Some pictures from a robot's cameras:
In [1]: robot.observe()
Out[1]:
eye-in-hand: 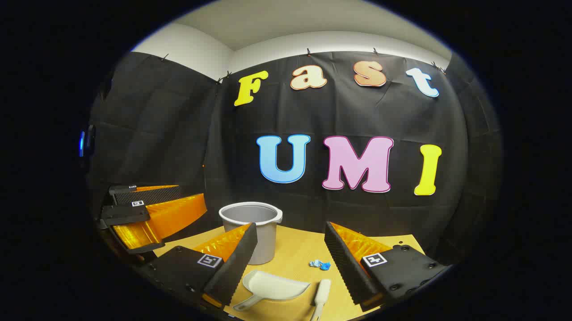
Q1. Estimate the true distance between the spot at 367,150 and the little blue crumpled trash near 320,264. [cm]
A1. 63 cm.

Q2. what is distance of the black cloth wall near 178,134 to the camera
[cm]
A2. 79 cm.

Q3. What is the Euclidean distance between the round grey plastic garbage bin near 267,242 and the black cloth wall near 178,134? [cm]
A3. 98 cm.

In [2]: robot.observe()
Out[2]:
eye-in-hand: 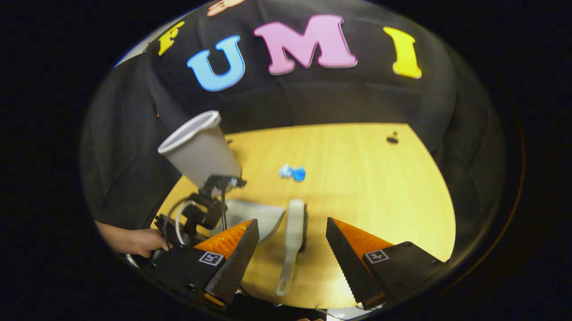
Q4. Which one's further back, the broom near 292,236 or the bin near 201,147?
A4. The bin.

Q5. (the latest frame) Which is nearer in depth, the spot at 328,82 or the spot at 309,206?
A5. The spot at 309,206.

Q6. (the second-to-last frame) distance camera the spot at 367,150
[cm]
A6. 63 cm.

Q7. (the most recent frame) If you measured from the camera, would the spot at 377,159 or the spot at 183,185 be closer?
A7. The spot at 377,159.

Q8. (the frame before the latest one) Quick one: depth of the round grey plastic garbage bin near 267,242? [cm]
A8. 41 cm.

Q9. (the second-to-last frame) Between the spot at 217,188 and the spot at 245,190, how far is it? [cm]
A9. 26 cm.

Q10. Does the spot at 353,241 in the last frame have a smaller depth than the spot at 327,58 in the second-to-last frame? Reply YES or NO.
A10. YES.

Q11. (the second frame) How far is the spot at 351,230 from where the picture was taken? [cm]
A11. 11 cm.

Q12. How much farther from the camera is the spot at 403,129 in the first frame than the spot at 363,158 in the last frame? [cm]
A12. 11 cm.

